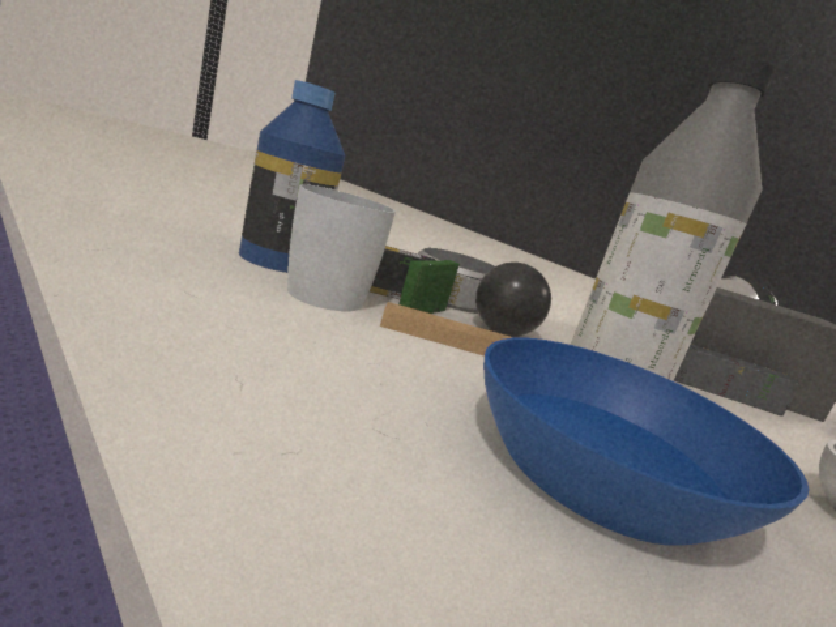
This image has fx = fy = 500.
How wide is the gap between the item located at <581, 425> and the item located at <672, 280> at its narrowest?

Around 3.2 centimetres.

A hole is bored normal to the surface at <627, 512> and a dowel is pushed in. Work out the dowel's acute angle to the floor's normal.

Around 57°.

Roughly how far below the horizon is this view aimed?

Around 16°.

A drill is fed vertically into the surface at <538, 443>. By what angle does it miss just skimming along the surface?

Around 24°.

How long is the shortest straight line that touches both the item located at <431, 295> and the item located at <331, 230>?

Around 2.0 centimetres.

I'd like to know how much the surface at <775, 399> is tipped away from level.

Around 90°.

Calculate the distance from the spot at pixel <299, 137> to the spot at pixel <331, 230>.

Around 9.2 centimetres.

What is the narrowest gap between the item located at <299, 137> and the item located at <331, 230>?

Around 1.6 centimetres.

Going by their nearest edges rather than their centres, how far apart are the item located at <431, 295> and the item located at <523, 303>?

Around 2.0 centimetres.

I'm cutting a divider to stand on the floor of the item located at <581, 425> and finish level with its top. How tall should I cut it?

Around 2.6 centimetres.

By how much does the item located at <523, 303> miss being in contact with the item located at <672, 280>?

Around 2.5 centimetres.

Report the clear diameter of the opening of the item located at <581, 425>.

Around 12.7 centimetres.

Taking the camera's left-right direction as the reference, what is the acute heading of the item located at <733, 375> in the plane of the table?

Around 13°.

